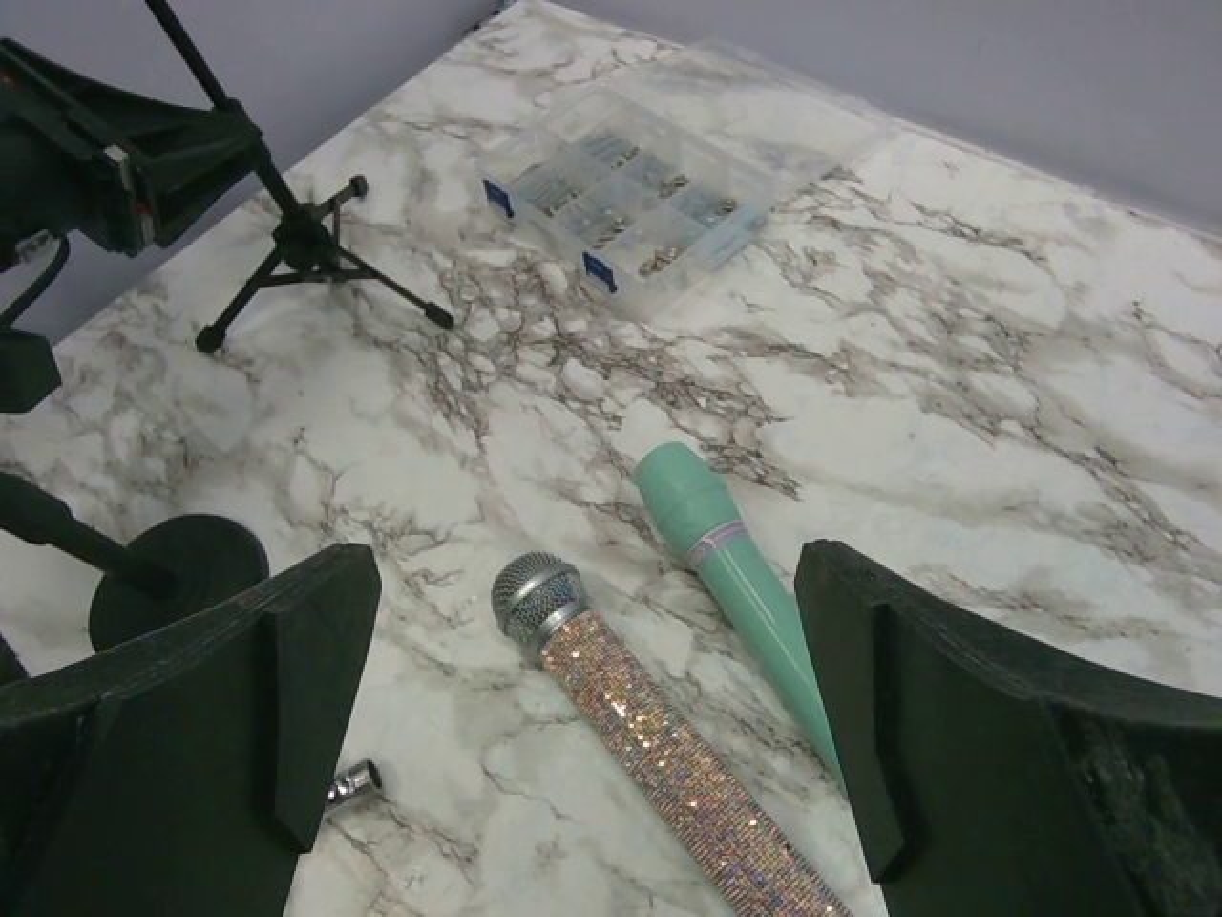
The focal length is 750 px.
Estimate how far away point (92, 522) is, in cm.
50.6
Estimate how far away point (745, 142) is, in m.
0.61
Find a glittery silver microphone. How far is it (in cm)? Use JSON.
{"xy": [753, 864], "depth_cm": 32.3}
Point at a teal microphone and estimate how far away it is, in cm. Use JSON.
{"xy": [694, 511], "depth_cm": 40.4}
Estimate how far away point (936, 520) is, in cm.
42.6
